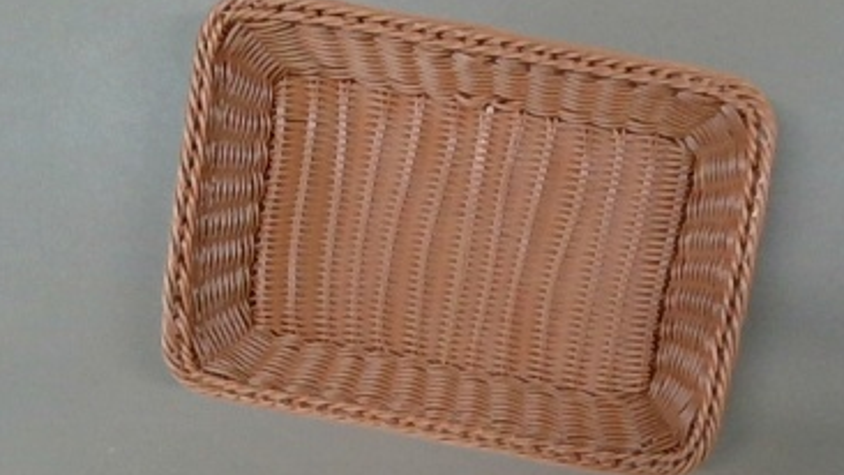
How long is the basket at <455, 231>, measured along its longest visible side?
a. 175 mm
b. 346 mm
b

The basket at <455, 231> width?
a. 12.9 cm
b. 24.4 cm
b

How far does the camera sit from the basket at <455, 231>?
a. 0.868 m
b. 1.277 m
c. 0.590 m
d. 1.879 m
c

